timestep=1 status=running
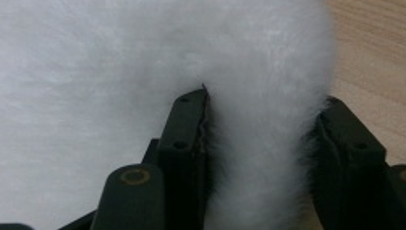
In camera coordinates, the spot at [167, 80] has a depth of 0.094 meters.
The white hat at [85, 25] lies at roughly 0.094 meters from the camera.
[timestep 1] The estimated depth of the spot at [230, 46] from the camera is 0.091 meters.
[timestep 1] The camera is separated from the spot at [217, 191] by 0.091 meters.
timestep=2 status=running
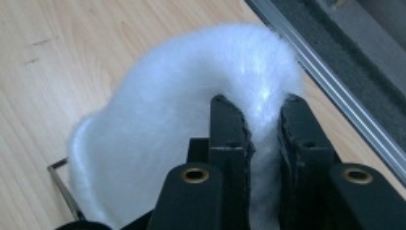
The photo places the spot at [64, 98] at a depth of 0.394 meters.
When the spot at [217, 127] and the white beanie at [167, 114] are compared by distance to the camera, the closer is the spot at [217, 127].
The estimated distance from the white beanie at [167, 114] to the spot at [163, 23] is 0.335 meters.
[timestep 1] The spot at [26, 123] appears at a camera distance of 0.096 meters.
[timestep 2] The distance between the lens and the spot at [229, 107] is 0.106 meters.
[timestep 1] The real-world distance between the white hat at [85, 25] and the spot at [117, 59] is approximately 0.012 meters.
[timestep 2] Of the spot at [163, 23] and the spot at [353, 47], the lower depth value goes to the spot at [163, 23].
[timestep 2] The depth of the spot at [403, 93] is 1.328 meters.
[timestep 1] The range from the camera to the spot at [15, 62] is 0.095 meters.
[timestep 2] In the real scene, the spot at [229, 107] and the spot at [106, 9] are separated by 0.398 meters, point to point.
